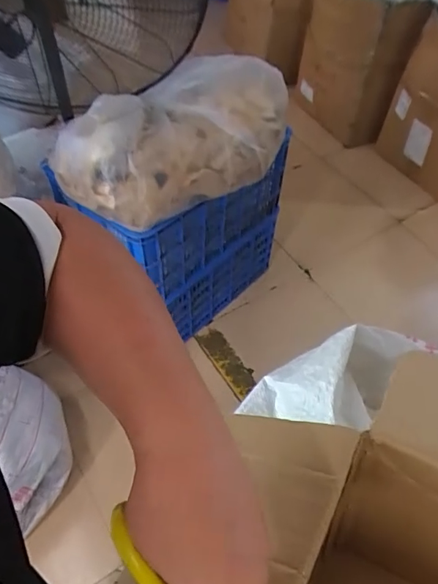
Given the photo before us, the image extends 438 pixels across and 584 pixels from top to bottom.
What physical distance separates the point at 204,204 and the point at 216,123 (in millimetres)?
182

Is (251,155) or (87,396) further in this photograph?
(87,396)

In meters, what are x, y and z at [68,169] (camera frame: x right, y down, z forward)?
(-0.326, -0.265, 1.002)

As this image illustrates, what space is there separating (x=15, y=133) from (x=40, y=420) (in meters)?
0.954

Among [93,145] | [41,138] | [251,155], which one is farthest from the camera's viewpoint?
[41,138]

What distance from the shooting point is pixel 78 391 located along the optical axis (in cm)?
138.3

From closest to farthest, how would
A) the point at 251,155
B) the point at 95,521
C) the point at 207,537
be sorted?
the point at 207,537 < the point at 251,155 < the point at 95,521

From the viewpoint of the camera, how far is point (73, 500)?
1282 millimetres

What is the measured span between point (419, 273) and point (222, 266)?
0.841 m

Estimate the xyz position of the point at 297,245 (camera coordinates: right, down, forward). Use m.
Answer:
(0.297, -0.175, 1.748)

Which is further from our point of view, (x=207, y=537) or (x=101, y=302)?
(x=101, y=302)

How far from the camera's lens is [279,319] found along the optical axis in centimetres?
161.5

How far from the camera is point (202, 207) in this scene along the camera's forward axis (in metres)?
1.109

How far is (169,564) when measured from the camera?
0.229m

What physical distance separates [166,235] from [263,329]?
0.620 metres

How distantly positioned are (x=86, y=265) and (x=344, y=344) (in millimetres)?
377

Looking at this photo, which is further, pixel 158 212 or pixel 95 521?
pixel 95 521

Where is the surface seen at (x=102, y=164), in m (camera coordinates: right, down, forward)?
(-0.232, -0.254, 0.921)

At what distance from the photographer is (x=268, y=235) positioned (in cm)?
157.0

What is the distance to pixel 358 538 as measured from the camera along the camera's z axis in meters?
0.514

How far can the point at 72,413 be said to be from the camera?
138.4 cm

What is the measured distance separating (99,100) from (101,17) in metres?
0.181

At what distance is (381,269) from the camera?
1760mm
